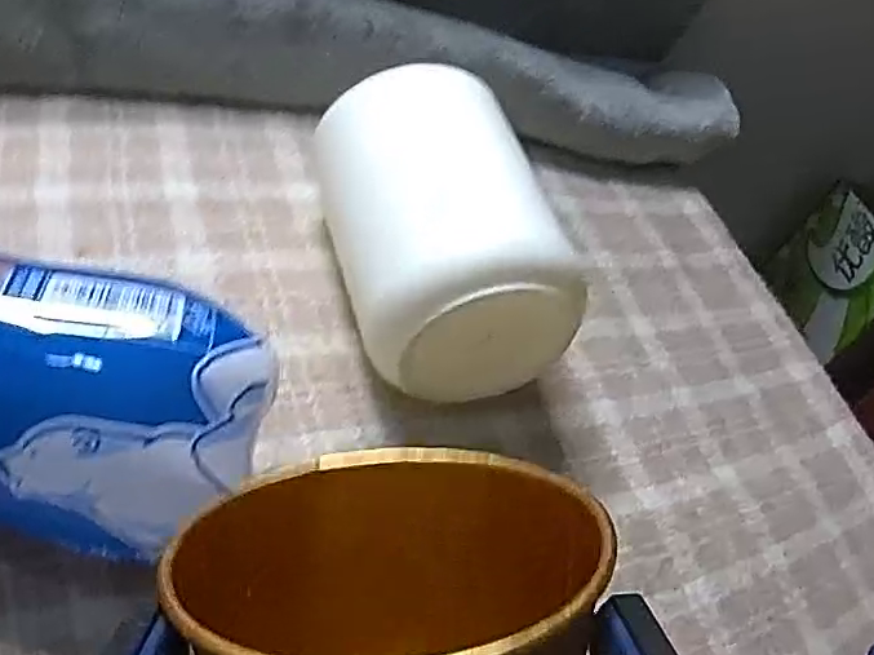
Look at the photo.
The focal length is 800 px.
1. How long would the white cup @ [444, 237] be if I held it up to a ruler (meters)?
0.118 meters
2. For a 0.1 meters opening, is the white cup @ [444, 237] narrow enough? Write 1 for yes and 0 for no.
1
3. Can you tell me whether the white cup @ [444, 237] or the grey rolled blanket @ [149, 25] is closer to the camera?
the white cup
